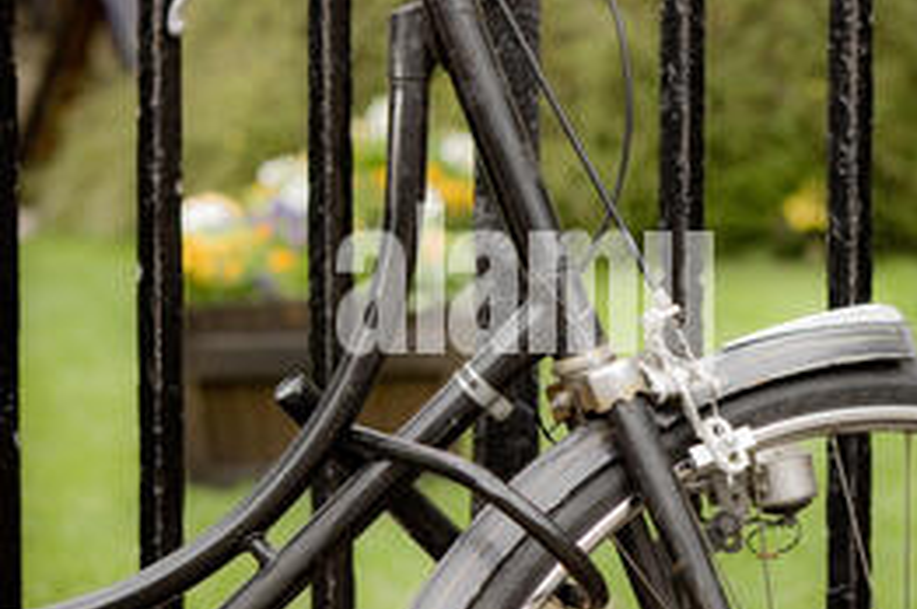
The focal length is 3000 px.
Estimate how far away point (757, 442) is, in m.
1.864
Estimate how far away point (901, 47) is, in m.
5.559
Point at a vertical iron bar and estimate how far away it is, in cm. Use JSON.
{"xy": [516, 435], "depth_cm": 211.1}
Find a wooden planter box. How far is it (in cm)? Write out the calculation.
Pixel: (260, 365)
Edge pixels: (187, 400), (456, 355)
Size in the image = sqrt((456 - 187)^2 + (400 - 355)^2) = 273 px
True size: about 44.5 cm
Distance from the camera = focal length * true size / size in the image = 3000 * 44.5 / 273 = 489.0 cm
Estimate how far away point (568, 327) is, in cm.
185.8
